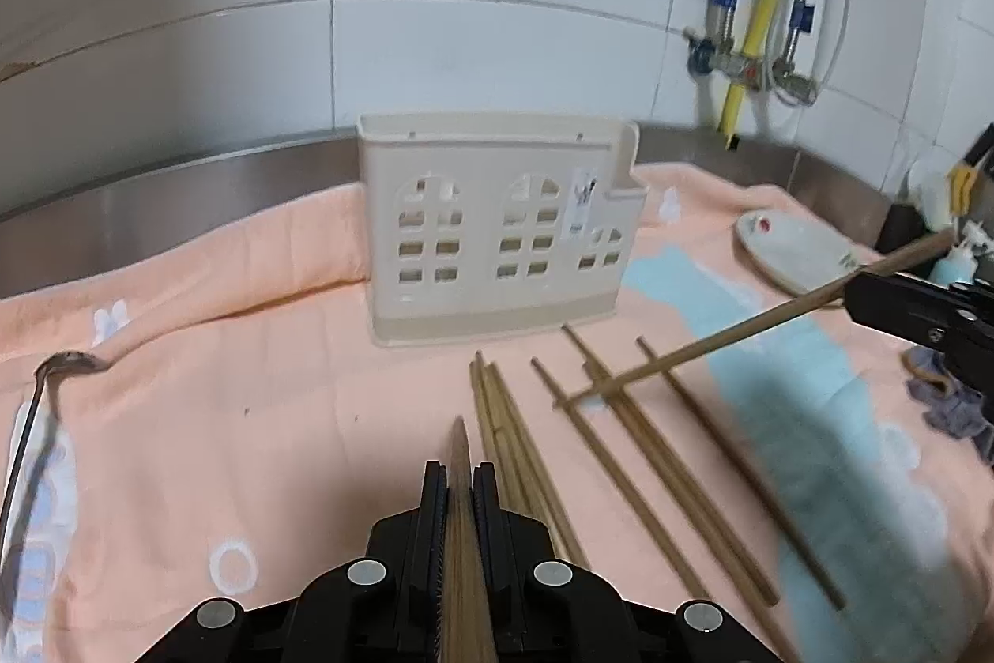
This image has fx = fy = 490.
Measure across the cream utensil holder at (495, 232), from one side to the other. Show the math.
Physical span ≈ 15.3 cm
Edges: (498, 112), (512, 332)
Span in the image = √((512 - 498)² + (332 - 112)²) = 220 px
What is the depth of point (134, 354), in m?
0.28
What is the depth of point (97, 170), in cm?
27.6
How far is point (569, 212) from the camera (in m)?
0.29
